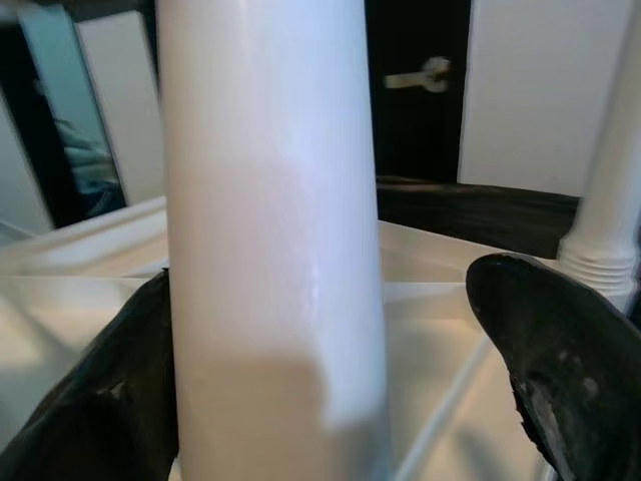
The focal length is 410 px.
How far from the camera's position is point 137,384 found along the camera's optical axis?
0.206ft

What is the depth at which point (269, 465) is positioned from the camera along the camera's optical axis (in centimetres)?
6.5

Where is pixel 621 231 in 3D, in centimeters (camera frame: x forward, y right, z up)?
(28.5, 21.3, 0.2)

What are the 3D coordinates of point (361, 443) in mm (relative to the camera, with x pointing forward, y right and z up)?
(69, 7, -36)

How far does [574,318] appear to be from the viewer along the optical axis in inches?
2.63

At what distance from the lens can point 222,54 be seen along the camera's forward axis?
6.4 cm

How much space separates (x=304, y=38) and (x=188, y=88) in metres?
0.021

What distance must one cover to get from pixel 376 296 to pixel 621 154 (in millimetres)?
285

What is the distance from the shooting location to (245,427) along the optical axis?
0.065 metres

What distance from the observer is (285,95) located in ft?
0.213

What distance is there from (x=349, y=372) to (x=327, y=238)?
0.023 m

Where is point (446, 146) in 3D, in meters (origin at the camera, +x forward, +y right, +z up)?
(0.668, 0.208, 0.146)

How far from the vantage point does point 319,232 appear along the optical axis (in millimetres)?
67

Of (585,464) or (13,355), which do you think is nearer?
(585,464)

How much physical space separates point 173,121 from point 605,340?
0.077 meters

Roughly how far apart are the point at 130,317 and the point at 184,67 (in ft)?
0.143

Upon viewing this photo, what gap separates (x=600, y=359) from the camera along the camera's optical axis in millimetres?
61

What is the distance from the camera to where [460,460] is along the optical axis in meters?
0.178

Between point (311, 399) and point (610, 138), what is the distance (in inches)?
12.22

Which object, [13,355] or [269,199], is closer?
[269,199]
